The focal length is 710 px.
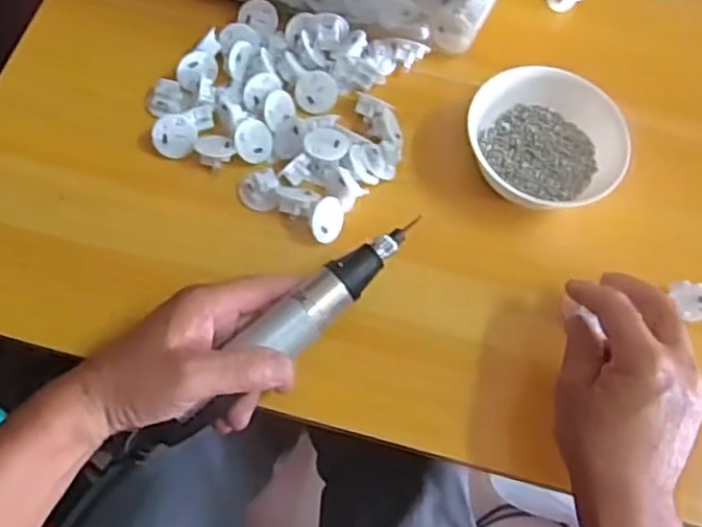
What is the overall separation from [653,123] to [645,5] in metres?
0.115

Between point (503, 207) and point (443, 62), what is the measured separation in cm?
13.9

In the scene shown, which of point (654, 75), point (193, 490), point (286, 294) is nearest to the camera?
point (286, 294)

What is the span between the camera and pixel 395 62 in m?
0.578

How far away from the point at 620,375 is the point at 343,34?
1.090ft

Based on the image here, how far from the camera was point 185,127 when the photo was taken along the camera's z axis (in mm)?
531

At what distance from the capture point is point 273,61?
1.832 ft

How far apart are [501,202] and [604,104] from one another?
0.105 metres

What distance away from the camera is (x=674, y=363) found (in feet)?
1.335

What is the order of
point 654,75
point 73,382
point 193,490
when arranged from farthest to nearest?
point 654,75 > point 193,490 > point 73,382

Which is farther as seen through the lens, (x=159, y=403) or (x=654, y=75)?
(x=654, y=75)

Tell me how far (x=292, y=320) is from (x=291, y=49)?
24.4 centimetres

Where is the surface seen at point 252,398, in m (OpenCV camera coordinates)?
(-0.062, 0.083, 0.453)

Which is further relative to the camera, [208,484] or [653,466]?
[208,484]

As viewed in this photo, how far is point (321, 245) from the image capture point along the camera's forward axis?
515 mm

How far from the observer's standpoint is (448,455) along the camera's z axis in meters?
0.464

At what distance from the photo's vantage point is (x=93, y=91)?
559 mm

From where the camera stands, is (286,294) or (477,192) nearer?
(286,294)

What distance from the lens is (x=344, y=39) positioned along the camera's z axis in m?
0.571

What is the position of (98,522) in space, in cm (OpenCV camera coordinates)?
(-18.3, 18.5, 52.2)

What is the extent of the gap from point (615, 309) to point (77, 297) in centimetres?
34.9

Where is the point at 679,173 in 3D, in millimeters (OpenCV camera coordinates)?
(267, -75, 588)

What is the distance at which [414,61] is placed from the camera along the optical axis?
574 millimetres
